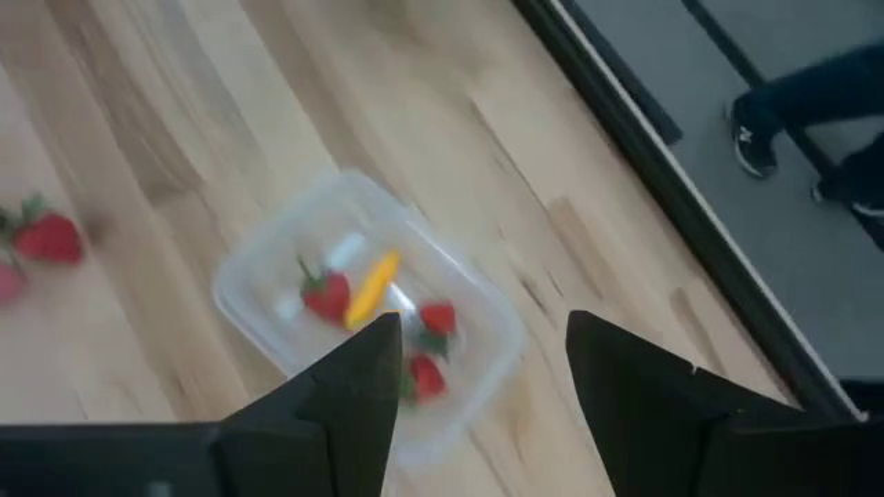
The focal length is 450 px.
**Question:** In a sideways sweep starting at the far left edge of the camera view, does the gripper line up with the pink fruit located at x=14, y=283 before or after its current spot?
**Answer:** before

**Question:** With a horizontal ruler's zero at the left edge of the photo, which has the smaller reading, the red strawberry located at x=323, y=290 or the pink fruit located at x=14, y=283?
**Answer:** the pink fruit

